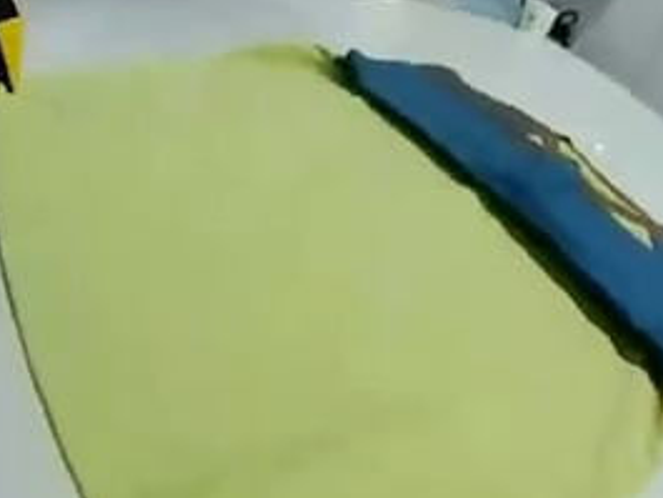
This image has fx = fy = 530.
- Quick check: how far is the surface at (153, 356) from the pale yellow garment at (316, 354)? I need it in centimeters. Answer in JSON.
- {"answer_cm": 5.4}
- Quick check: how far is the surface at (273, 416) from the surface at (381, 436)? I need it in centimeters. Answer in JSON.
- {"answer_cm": 3.5}
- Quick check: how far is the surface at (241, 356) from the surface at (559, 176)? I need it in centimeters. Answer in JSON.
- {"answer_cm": 29.5}
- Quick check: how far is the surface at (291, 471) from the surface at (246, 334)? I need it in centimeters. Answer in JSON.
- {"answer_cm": 5.2}
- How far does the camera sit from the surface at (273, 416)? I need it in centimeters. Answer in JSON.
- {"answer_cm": 15.2}
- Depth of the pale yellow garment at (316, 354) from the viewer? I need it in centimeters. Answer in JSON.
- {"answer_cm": 17.6}
